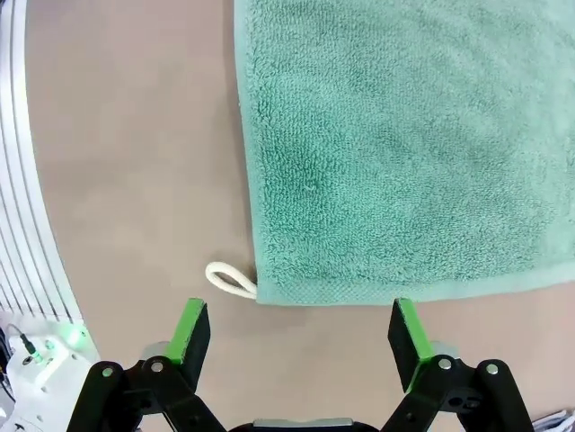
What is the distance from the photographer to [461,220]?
0.548ft

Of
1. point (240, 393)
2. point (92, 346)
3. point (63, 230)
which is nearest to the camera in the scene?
point (63, 230)

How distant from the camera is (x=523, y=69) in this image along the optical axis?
0.438 ft

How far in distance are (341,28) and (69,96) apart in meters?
0.150

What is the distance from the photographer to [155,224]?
172 mm

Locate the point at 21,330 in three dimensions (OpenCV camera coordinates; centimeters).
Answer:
(-44.3, 17.8, 38.5)

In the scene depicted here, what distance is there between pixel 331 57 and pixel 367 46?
0.062ft

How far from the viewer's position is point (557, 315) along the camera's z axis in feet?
0.641

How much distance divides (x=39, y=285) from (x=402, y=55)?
497mm

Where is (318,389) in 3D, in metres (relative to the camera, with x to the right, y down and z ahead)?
(0.022, 0.122, 0.217)

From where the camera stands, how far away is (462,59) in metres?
0.135

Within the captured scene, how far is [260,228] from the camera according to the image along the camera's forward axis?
0.170 meters

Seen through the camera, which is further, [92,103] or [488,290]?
[488,290]

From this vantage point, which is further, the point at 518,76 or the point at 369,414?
the point at 369,414

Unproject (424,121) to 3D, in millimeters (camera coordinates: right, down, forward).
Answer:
(68, -50, 148)

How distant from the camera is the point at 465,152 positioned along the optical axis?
0.153m

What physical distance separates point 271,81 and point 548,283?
0.232 meters

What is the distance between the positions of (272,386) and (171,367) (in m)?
0.149

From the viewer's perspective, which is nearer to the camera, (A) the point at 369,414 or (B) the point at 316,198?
(B) the point at 316,198

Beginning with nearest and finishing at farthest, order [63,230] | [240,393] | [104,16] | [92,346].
[104,16] < [63,230] < [240,393] < [92,346]

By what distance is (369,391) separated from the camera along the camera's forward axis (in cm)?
21.8

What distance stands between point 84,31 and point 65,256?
0.469 ft

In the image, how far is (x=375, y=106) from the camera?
147mm
